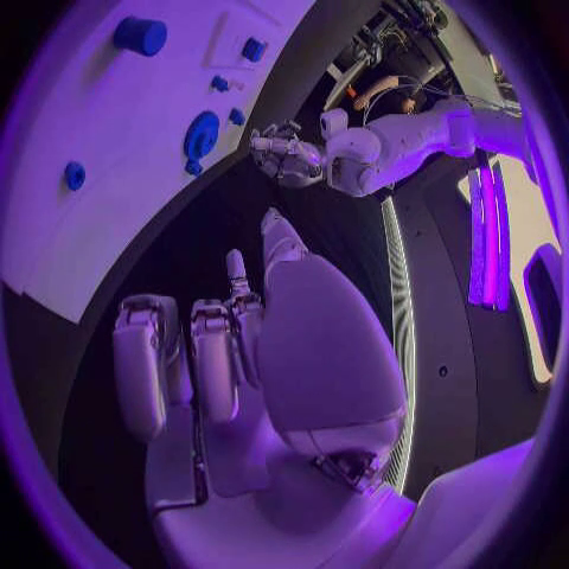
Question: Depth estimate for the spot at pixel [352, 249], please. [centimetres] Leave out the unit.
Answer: 131

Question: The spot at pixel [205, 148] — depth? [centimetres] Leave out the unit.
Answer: 18

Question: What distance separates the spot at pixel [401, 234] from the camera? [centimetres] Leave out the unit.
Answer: 170

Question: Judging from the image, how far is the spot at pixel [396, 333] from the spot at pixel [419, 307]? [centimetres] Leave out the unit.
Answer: 31

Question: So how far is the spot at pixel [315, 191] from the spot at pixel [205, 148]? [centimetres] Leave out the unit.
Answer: 126

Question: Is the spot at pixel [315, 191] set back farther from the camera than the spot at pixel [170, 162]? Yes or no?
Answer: yes

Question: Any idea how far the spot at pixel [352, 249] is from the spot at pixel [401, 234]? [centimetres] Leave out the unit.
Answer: 107

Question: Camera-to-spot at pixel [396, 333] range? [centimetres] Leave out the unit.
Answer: 128

